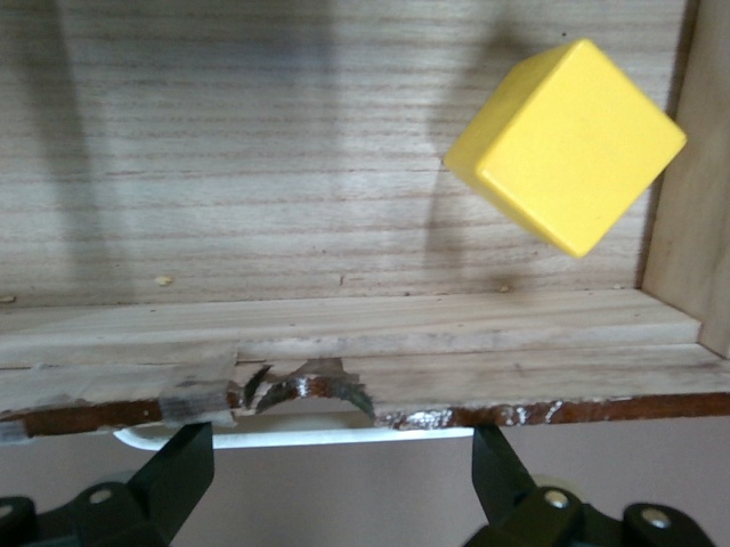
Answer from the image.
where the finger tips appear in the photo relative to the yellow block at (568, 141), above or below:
below
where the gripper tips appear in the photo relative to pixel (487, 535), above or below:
above
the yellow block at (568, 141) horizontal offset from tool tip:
right by 7.1 centimeters
